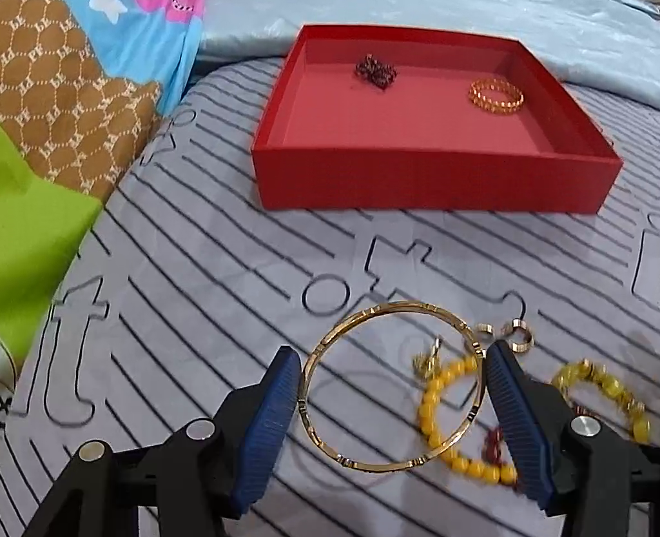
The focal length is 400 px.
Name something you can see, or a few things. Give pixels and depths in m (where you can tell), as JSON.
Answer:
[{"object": "yellow crystal bracelet", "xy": [602, 383]}, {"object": "yellow bead bracelet", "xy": [435, 396]}, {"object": "gold bracelet", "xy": [496, 93]}, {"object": "thin gold bangle", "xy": [396, 306]}, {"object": "red tray", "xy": [435, 190], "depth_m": 0.235}]

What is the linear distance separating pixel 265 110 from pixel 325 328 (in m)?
0.146

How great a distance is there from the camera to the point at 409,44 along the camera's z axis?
37.1cm

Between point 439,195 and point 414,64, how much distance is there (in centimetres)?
23.3

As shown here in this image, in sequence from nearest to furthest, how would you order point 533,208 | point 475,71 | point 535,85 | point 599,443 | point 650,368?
point 599,443 < point 650,368 < point 533,208 < point 535,85 < point 475,71

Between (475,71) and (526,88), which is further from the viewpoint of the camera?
(475,71)

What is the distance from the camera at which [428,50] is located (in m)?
0.373

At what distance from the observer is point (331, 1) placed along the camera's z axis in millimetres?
454

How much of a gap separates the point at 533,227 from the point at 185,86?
38.7 centimetres

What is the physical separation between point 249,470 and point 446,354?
13.9 cm

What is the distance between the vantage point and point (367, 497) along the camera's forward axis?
0.493 feet

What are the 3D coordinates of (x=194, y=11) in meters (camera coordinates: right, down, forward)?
(-0.191, -0.328, 0.420)

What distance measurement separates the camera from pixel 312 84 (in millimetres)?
365

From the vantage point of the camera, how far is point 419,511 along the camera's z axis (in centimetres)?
14.4

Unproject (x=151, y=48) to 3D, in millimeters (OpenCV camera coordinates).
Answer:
(-214, -243, 371)

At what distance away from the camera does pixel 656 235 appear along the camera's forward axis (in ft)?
0.748

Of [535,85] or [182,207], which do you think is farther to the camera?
[535,85]

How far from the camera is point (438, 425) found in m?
0.168
